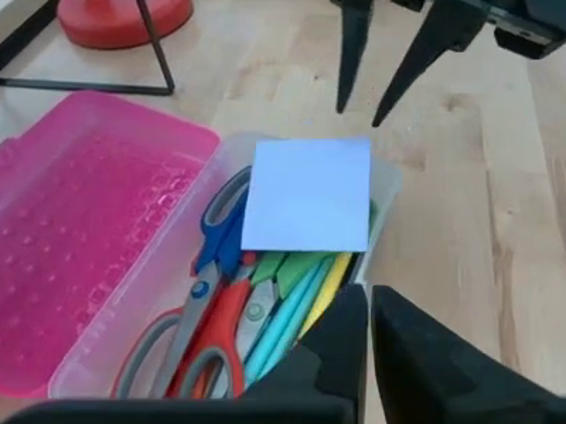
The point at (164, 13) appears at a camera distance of 51 centimetres.
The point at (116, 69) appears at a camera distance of 48 centimetres.
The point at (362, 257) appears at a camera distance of 29 centimetres.
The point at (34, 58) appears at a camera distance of 51 centimetres.
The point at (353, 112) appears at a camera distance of 40 centimetres.
